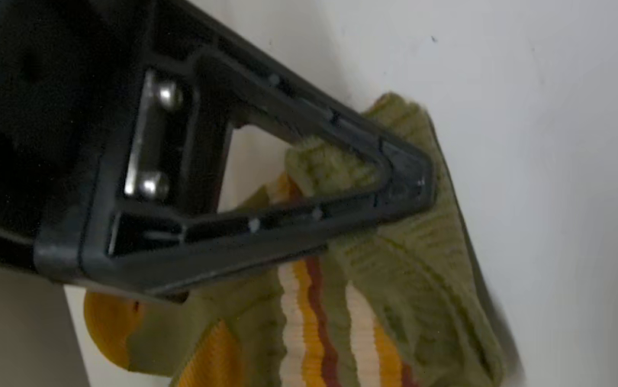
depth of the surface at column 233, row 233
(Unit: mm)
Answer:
roughly 138 mm
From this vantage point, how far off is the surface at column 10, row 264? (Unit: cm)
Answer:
roughly 13.9 cm
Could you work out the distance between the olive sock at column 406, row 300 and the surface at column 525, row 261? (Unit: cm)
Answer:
roughly 3.2 cm
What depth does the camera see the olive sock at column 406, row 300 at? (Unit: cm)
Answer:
roughly 12.5 cm
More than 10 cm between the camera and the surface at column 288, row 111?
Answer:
yes
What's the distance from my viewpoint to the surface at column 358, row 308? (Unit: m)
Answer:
roughly 0.163 m
